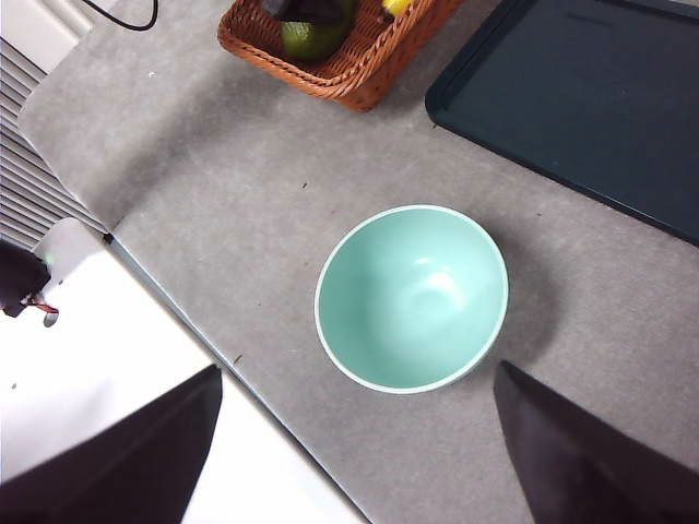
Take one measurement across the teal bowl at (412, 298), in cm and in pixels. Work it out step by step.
Real size ≈ 11.8 cm
Edge pixels: (315, 299), (508, 299)
Apparent size = 508 - 315 = 193 px
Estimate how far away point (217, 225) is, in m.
0.46
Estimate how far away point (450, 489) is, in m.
0.30
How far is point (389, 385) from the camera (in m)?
0.28
